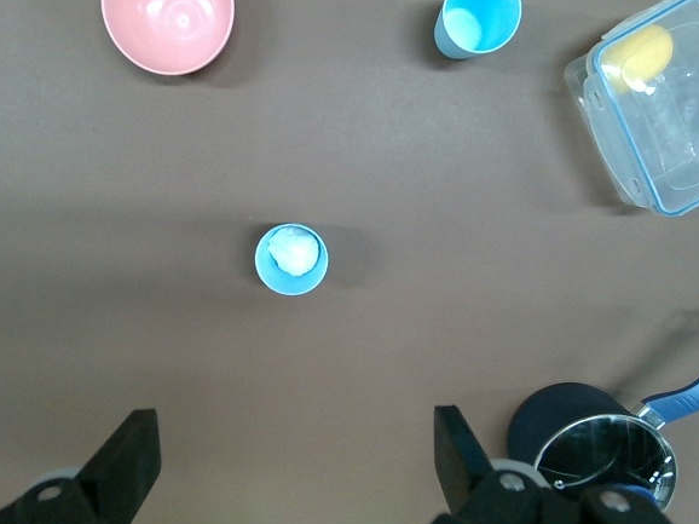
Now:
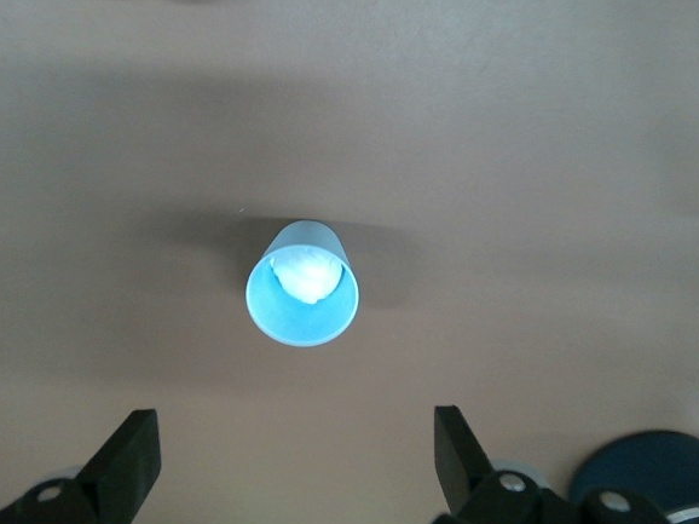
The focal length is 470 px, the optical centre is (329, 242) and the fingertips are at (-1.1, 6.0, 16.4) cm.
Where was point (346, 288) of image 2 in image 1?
[322, 264]
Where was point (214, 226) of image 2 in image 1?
[232, 230]
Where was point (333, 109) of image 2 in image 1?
[309, 149]
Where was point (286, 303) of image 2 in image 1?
[280, 274]
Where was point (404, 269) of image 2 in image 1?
[360, 258]
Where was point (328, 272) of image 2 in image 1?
[308, 255]
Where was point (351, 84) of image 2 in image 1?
[320, 133]
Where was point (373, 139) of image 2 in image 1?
[335, 168]
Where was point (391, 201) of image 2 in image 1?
[349, 209]
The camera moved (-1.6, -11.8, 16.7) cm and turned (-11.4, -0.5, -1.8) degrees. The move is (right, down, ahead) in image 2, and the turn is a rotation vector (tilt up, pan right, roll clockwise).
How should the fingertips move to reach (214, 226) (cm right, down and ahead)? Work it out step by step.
In image 1: (232, 230)
Lens distortion: small
With the camera's turn undone = (232, 230) rotated by (11.4, 0.5, 1.8) degrees = (236, 132)
Disparity in y = 132 − 226 = -94 px
Pixels from centre = 132 − 242 = -110 px
Depth = (focal length × move down − pixels from centre × move ahead) ÷ disparity = (470 × (-11.8) − (-110) × 16.7) ÷ (-94) = (-5546 − (-1837)) ÷ (-94) = -3709 ÷ (-94) = 39.5 cm
Right of the camera = (x − centre x) × depth ÷ focal length = (214 − 329) × 39.5 ÷ 470 = -9.7 cm
Down from the camera = (y − centre y) × depth ÷ focal length = (226 − 242) × 39.5 ÷ 470 = -1.3 cm
Offset = (right, down, depth) − fingertips = (-9.7, -1.3, 39.5) − (-1.1, 6.0, 16.4) = (-8.6, -7.3, 23.1) cm
Between the fingers? no
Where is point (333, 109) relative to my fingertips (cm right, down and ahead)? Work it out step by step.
In image 1: (309, 149)
Lens distortion: small
With the camera's turn undone = (309, 149) rotated by (11.4, 0.5, 1.8) degrees = (317, 46)
Disparity in y = 46 − 109 = -63 px
Pixels from centre = 46 − 242 = -196 px
Depth = (focal length × move down − pixels from centre × move ahead) ÷ disparity = (470 × (-11.8) − (-196) × 16.7) ÷ (-63) = (-5546 − (-3273.2)) ÷ (-63) = -2272.8 ÷ (-63) = 36.1 cm
Right of the camera = (x − centre x) × depth ÷ focal length = (333 − 329) × 36.1 ÷ 470 = 0.3 cm
Down from the camera = (y − centre y) × depth ÷ focal length = (109 − 242) × 36.1 ÷ 470 = -10.2 cm
Offset = (right, down, depth) − fingertips = (0.3, -10.2, 36.1) − (-1.1, 6.0, 16.4) = (1.4, -16.2, 19.7) cm
Between the fingers? no
